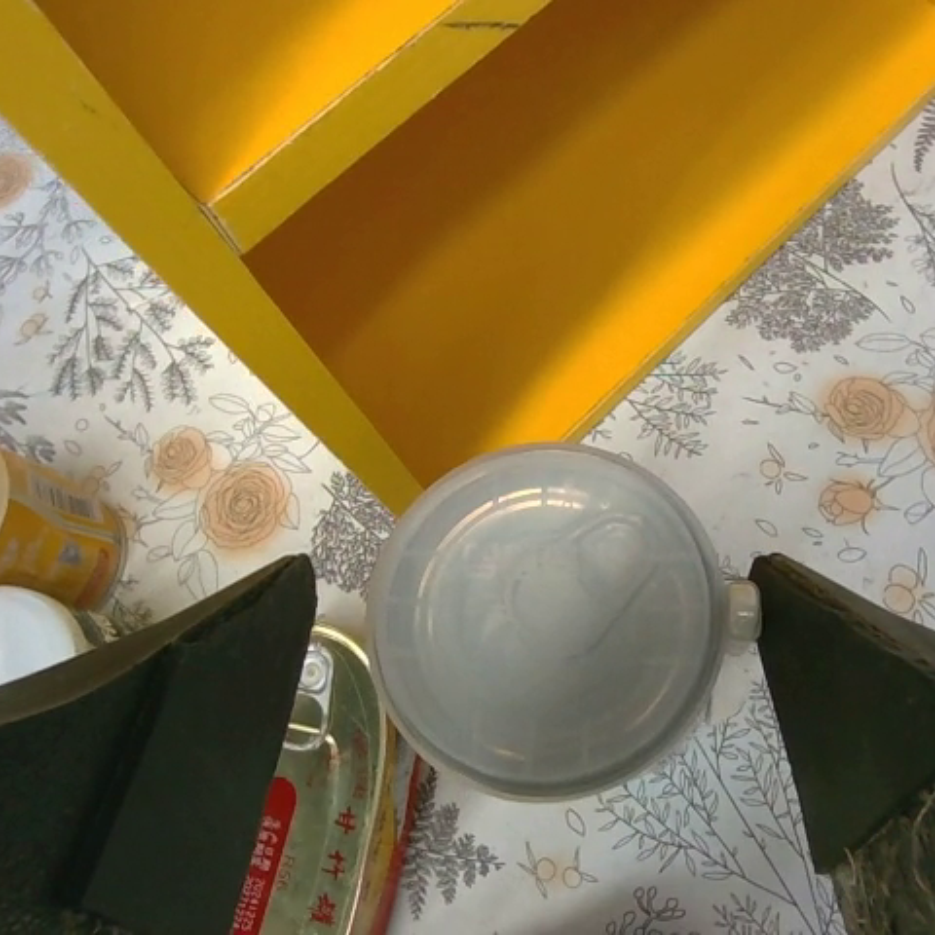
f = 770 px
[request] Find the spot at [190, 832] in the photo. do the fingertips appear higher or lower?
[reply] Higher.
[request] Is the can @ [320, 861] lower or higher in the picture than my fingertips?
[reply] Lower.
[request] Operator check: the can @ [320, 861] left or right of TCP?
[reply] Left.
